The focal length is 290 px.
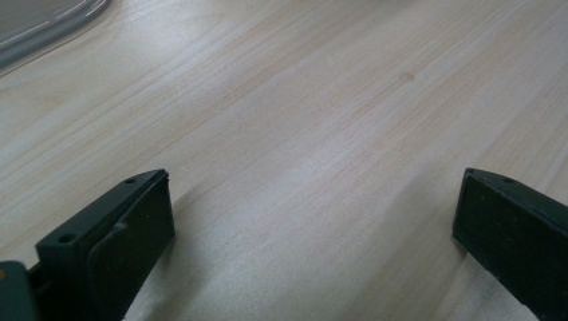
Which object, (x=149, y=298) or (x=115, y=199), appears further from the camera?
(x=149, y=298)

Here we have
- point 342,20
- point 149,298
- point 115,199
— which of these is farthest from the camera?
point 342,20

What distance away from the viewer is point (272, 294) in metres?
0.090

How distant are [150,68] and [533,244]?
0.473 feet

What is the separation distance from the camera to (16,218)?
0.100 metres

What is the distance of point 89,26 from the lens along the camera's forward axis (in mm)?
141

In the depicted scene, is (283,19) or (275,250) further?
(283,19)

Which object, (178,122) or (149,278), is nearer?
(149,278)

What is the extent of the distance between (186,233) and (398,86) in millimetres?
104

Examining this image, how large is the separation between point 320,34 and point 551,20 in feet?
0.377

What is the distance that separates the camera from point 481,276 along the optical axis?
0.305ft

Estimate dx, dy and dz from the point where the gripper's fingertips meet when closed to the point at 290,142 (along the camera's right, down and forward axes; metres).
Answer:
(-0.007, -0.015, 0.000)

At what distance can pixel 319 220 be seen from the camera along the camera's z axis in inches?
3.96

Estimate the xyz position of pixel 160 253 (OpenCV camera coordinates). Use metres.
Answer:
(-0.034, 0.025, 0.079)

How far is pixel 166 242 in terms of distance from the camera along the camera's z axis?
9.0cm

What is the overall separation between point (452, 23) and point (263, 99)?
10.4 centimetres

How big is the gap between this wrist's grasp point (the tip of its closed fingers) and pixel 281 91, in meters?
0.040

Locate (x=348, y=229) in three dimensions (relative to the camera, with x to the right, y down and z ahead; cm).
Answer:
(2.2, 2.3, 9.9)

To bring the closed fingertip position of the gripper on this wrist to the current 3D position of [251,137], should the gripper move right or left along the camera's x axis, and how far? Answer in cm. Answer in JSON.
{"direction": "left", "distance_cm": 2.3}

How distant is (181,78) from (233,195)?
0.061 meters

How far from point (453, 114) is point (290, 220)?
0.081m

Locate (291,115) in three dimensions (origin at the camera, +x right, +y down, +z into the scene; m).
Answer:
(0.003, -0.018, 0.119)

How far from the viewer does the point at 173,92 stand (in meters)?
0.124

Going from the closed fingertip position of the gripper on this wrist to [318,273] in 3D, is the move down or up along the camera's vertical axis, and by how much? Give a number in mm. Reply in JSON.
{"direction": "down", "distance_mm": 29}

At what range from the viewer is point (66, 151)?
11.1 centimetres

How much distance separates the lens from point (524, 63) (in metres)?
0.132

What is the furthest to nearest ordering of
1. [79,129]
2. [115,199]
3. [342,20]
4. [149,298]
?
1. [342,20]
2. [79,129]
3. [149,298]
4. [115,199]
